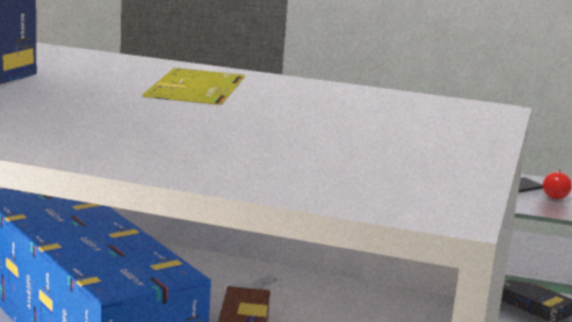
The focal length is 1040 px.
Pixel (261,78): more than 440 millimeters from the lens or not?
(1) No
(2) Yes
2
Between the box at pixel (95,295) and the card at pixel (195,86), how far is it?
(1) 90 millimeters
(2) 195 millimeters
2
distance camera the box at pixel (95,295)
(1) 565 millimeters
(2) 290 millimeters
(3) 1101 millimeters
1
From where the camera stands, is pixel (382,264) or pixel (36,105) closer?
(1) pixel (36,105)
(2) pixel (382,264)
1
Camera-to-card at pixel (195,86) range?
(1) 329 millimeters
(2) 707 millimeters
2
